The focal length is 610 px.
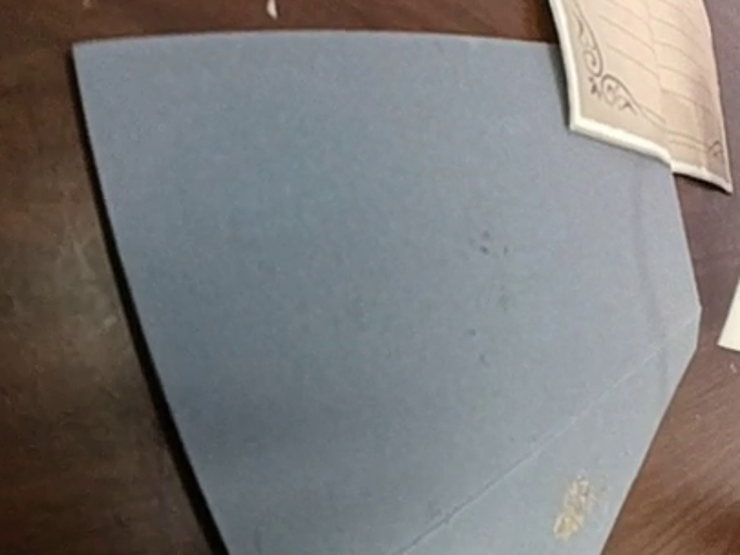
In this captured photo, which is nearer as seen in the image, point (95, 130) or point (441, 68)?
point (95, 130)

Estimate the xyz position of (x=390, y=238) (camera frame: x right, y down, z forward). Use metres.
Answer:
(0.004, -0.008, 0.133)

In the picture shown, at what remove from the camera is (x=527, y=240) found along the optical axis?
165mm

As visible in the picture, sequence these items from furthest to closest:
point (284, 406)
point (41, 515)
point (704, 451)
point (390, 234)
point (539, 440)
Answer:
1. point (704, 451)
2. point (539, 440)
3. point (390, 234)
4. point (284, 406)
5. point (41, 515)

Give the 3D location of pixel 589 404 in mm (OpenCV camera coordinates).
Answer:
(68, 39, 181)

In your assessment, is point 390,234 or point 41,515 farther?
point 390,234

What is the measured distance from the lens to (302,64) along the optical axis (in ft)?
0.400

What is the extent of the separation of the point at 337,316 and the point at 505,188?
6.6cm

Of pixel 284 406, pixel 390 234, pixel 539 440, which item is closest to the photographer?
pixel 284 406

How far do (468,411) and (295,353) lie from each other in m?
0.051

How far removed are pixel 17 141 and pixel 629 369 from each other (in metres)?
0.192

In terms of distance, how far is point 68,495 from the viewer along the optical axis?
0.280 ft

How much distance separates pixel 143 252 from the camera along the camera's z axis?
9.8 centimetres

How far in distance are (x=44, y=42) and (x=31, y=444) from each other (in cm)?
6.5

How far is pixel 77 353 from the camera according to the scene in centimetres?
9.0

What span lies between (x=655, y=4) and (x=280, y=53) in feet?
0.698

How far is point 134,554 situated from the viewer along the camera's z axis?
0.298 ft

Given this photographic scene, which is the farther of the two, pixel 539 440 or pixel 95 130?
pixel 539 440

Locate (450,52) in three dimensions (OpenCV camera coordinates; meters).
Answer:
(0.020, -0.059, 0.152)

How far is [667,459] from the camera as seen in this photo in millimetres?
219

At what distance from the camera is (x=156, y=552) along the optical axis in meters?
0.093

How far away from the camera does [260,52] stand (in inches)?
4.57

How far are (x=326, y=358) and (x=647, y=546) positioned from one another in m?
0.170
